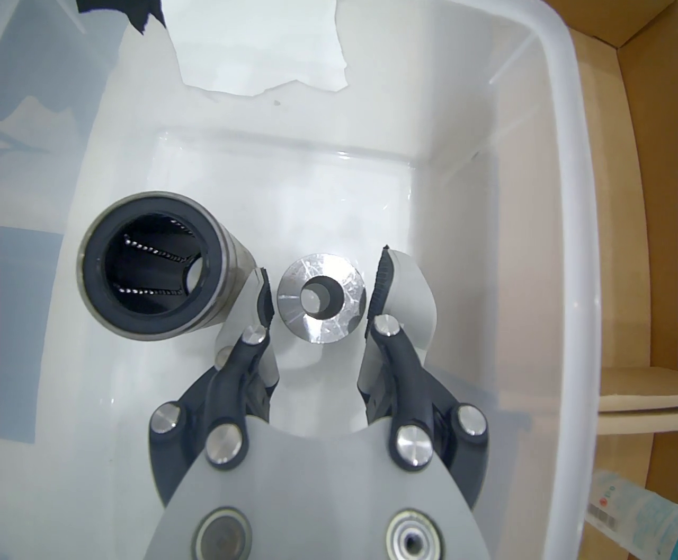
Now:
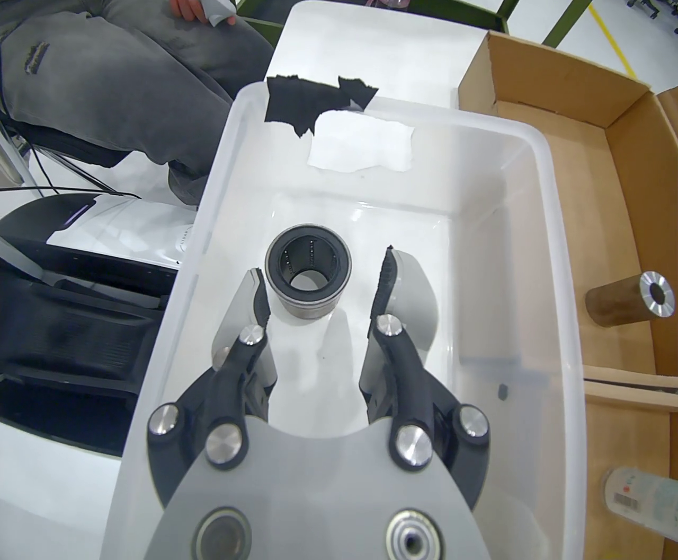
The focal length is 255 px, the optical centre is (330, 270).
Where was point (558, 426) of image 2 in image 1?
[541, 519]
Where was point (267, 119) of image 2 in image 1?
[82, 6]
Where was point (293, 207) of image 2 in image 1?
[187, 155]
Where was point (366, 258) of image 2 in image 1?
[296, 228]
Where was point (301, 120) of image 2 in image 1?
[134, 1]
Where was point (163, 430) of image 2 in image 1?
on the gripper
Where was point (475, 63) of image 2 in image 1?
out of view
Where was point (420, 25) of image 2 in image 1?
out of view
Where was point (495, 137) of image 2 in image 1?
[481, 21]
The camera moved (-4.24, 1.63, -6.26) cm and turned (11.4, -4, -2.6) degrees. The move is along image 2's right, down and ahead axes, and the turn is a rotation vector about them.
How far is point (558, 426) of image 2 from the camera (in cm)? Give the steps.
In image 1: (541, 519)
Lens distortion: too large to triangulate
Estimated depth ~ 10.8 cm
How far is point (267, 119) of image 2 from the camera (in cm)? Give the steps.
In image 1: (82, 6)
Lens distortion: too large to triangulate
Estimated depth ~ 17.2 cm
